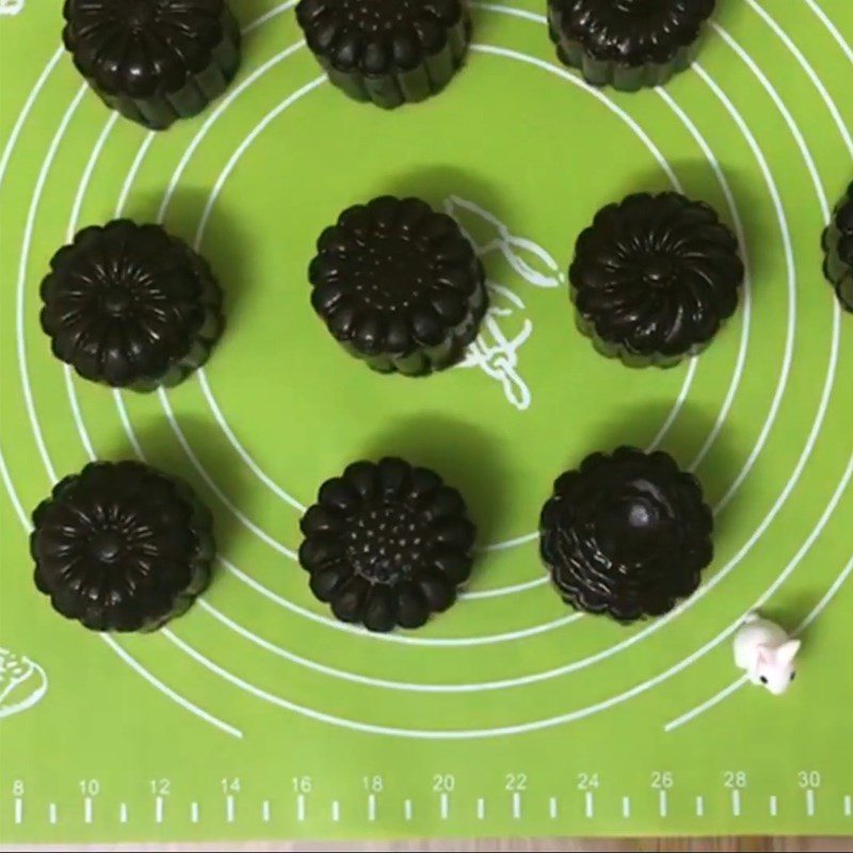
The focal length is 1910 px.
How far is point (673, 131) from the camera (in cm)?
52.7
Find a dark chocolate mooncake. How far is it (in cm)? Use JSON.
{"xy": [131, 305], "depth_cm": 50.8}
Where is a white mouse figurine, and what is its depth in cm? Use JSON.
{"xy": [766, 653], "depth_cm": 50.6}
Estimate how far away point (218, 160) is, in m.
0.535
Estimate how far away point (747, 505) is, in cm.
52.3
